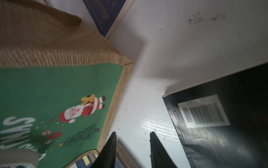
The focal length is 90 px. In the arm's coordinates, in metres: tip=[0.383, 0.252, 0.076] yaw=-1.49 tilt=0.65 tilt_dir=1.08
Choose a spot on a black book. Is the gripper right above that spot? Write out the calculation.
Black book: pixel (217, 130)
Where the gripper would land: (155, 113)
Gap right in the picture ≈ 0.071 m
Gap up in the picture ≈ 0.005 m (measured parallel to the ground, though from here the point appears below the landing spot)
Picture right, in the arm's axes = (cos(yaw), sin(yaw)) = (cos(-1.49), sin(-1.49)) = (0.081, -0.997)
Picture up, in the arm's axes = (-sin(yaw), cos(yaw)) = (0.997, 0.081)
Move = gap right × picture right + gap up × picture up = 0.071 × (0.081, -0.997) + 0.005 × (0.997, 0.081) = (0.011, -0.070) m
New position = tip + move = (0.383, 0.252) + (0.011, -0.070) = (0.394, 0.182) m
Length of the move = √(0.011² + (-0.070)²) = 0.071 m
Lined up (within 0.02 m)? 0.071 ≥ 0.02, so no
